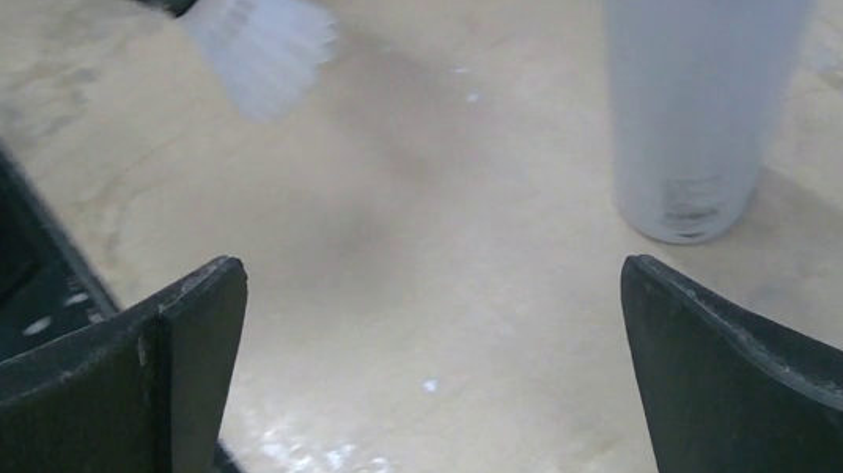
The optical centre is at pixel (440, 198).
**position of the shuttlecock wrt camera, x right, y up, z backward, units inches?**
(-2.9, 2.7, -11.2)

